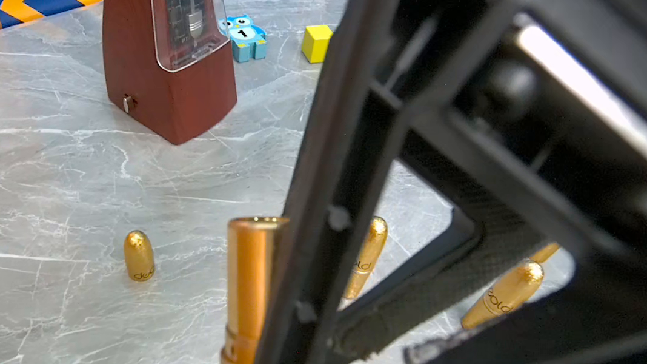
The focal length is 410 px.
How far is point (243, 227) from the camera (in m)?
0.08
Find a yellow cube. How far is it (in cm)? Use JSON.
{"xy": [317, 34], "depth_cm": 48.1}
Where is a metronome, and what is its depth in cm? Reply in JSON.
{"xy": [168, 55], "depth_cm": 33.5}
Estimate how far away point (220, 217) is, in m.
0.33
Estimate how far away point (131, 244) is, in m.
0.27
